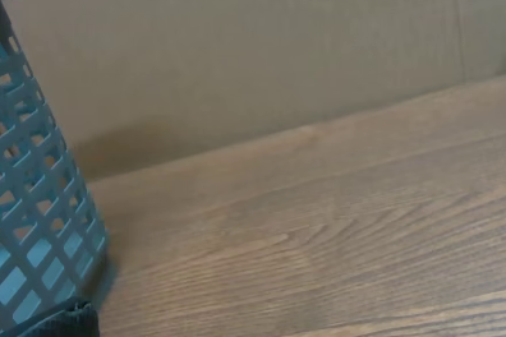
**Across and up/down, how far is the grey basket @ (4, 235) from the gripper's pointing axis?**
21.4 cm to the left, 9.3 cm down

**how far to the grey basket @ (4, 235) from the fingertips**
28.8 cm

